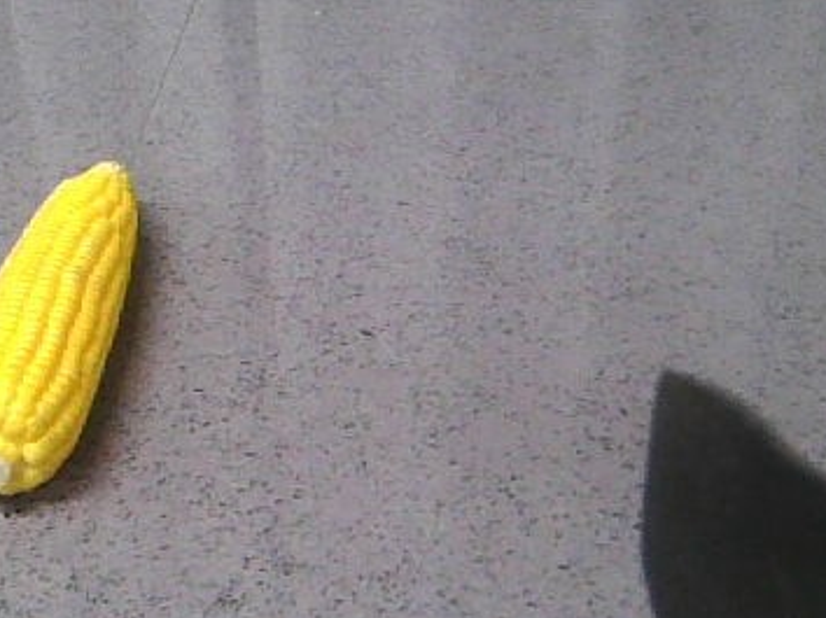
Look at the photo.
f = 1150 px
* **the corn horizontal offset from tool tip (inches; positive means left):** 3
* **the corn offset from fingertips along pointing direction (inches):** 9
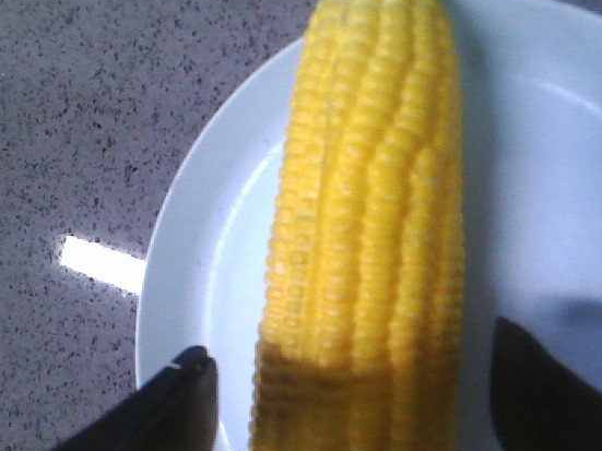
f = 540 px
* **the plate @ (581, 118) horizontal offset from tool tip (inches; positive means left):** -2
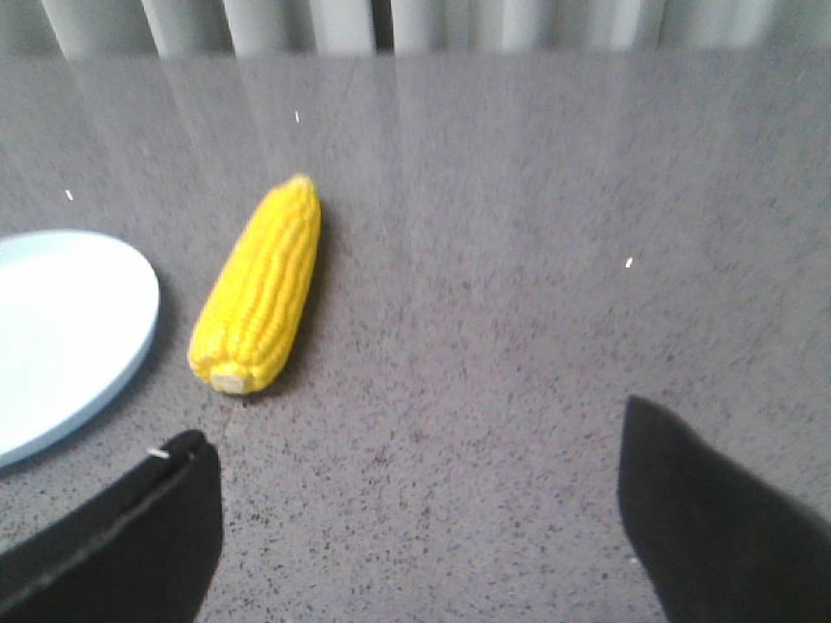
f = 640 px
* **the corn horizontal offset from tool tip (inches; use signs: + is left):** 4
